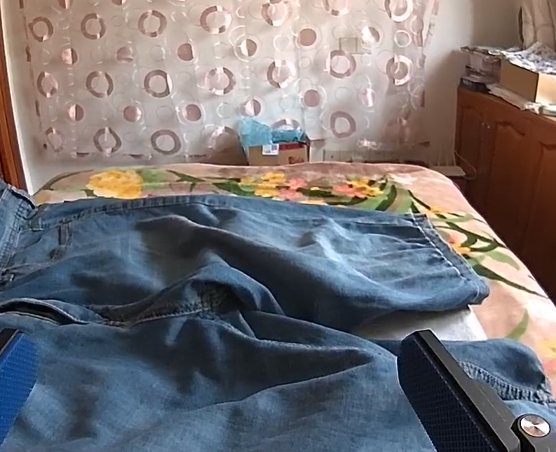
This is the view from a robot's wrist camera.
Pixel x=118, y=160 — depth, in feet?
Depth: 7 ft.
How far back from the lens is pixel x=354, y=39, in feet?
Depth: 7 ft.
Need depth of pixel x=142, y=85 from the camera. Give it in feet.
Pixel x=142, y=85 sits about 7 ft away.
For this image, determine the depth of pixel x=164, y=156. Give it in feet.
Roughly 7 ft.
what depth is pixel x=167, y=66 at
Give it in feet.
The depth is 7 ft.
